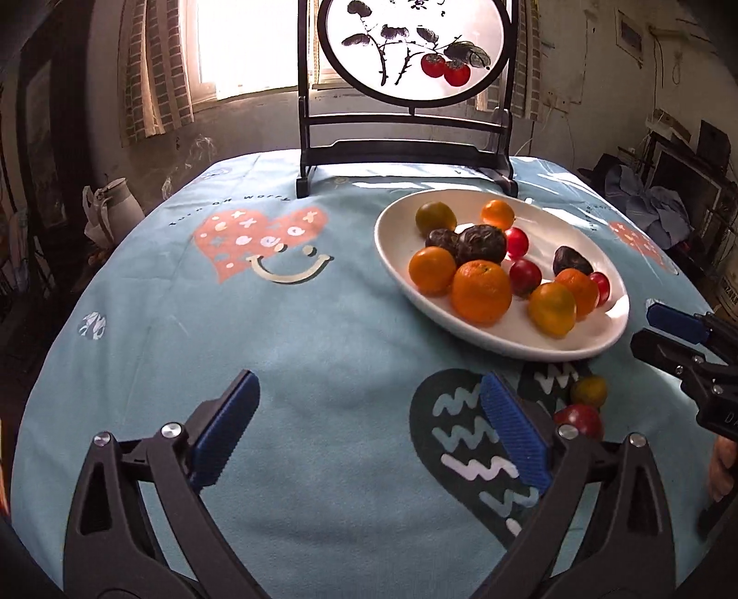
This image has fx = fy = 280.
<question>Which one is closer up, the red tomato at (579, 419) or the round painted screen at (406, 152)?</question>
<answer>the red tomato</answer>
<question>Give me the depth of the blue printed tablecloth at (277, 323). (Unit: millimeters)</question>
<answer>around 201 millimeters</answer>
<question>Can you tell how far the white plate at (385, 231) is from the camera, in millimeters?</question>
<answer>around 251 millimeters</answer>
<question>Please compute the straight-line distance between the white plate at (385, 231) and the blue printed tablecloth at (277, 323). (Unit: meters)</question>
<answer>around 0.124 meters</answer>
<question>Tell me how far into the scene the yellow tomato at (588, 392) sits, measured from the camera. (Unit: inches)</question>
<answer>around 5.4 inches</answer>
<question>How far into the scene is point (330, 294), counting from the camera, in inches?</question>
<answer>around 9.0 inches</answer>
